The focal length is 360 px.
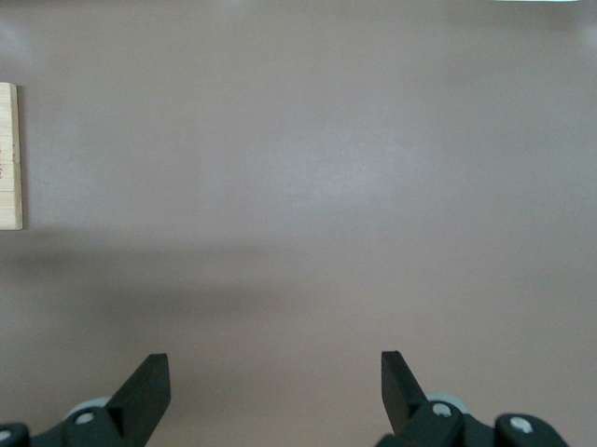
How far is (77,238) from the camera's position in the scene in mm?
613

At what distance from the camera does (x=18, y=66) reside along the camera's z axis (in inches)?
23.18

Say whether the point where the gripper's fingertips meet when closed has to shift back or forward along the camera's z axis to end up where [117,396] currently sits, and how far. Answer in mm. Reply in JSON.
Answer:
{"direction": "back", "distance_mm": 47}

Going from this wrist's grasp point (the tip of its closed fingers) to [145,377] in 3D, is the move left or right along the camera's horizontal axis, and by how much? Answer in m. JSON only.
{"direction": "left", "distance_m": 0.048}

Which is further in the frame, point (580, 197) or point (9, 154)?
point (580, 197)

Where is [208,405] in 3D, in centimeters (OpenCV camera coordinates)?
(-16.6, 32.6, 64.7)

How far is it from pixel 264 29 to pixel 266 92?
0.347 ft

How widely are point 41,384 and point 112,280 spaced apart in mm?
223

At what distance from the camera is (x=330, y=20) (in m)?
0.611

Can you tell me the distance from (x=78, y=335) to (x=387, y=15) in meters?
0.772

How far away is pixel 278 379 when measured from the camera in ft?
2.133

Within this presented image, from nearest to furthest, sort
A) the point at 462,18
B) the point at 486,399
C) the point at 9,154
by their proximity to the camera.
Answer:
1. the point at 9,154
2. the point at 462,18
3. the point at 486,399

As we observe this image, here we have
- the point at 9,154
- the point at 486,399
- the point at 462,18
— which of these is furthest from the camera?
the point at 486,399

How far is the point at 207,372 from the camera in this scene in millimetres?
642

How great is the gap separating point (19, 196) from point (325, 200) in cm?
51.0

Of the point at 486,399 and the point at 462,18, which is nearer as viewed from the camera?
the point at 462,18

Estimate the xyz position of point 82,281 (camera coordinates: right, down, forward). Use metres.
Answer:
(-0.377, 0.098, 0.619)

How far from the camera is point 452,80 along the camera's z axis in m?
0.629

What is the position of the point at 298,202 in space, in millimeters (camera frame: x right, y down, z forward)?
(-5, -39, 630)

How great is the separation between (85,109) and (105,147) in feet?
0.233

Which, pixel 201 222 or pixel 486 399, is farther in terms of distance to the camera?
pixel 486 399

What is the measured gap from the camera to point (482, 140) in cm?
63.9

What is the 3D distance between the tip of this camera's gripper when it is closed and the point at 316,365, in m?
0.527

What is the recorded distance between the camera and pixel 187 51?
602 mm

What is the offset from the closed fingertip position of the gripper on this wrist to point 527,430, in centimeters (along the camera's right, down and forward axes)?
(6.9, -0.7, -7.2)

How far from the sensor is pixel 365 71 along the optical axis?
2.034 feet

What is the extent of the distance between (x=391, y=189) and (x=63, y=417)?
70.6 centimetres
